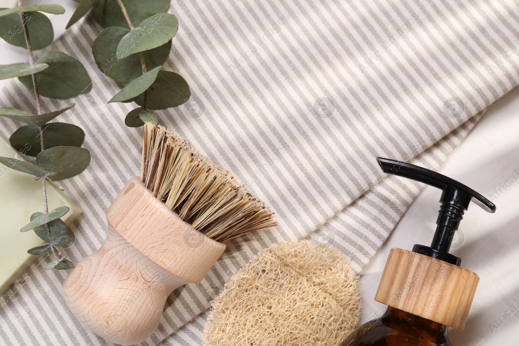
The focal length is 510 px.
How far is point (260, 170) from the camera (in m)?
0.238
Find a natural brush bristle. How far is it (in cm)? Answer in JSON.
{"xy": [199, 187], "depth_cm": 19.5}
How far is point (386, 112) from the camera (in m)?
0.236
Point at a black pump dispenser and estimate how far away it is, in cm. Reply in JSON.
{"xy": [447, 207], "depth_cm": 19.8}
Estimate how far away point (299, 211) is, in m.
0.235
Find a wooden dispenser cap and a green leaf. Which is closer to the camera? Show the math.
Wooden dispenser cap: at (428, 287), depth ≈ 19.1 cm
Green leaf: at (126, 64), depth ≈ 23.3 cm
Depths: 19.1 < 23.3
Closer: wooden dispenser cap
